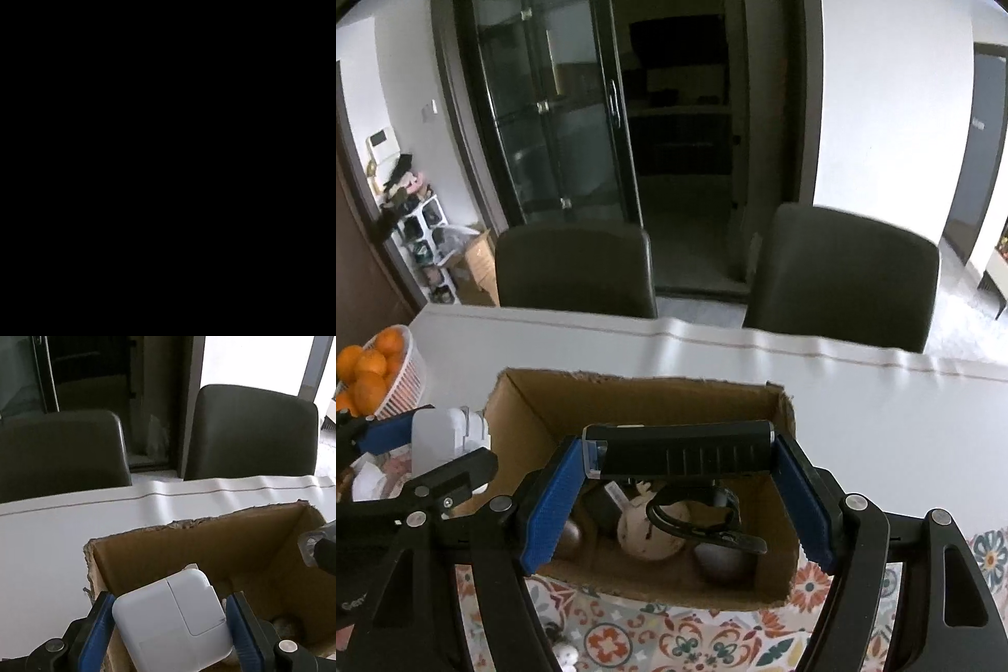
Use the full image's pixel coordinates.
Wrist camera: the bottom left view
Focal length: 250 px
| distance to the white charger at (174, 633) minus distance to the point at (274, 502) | -37.3 cm |
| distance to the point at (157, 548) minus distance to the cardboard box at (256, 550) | -6.2 cm |
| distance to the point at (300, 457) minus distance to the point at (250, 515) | 42.4 cm |
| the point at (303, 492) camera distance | 48.6 cm |
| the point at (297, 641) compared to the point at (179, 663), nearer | the point at (179, 663) |
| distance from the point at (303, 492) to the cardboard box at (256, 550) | 27.9 cm |
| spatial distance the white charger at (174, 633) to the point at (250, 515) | 16.9 cm |
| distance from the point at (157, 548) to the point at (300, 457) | 60.6 cm |
